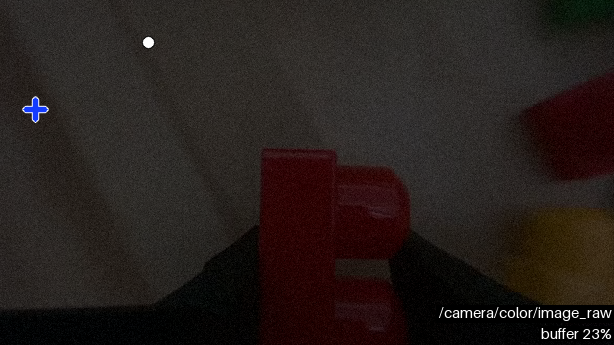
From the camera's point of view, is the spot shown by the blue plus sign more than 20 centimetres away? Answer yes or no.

No

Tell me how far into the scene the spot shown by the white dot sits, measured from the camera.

15.0 centimetres

